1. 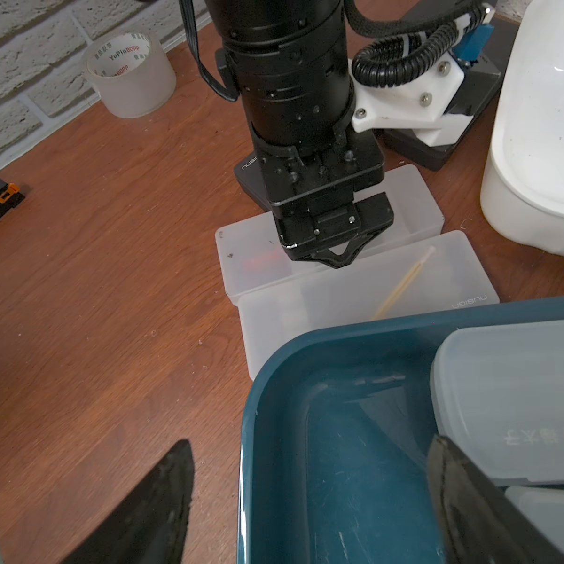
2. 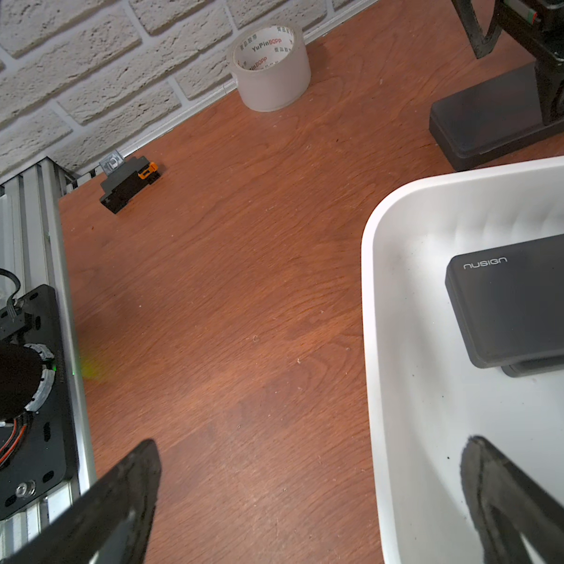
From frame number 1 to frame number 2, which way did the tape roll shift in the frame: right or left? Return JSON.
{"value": "right"}

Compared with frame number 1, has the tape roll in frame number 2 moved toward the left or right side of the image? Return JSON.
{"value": "right"}

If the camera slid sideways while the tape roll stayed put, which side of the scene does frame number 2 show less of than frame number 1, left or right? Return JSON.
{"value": "right"}

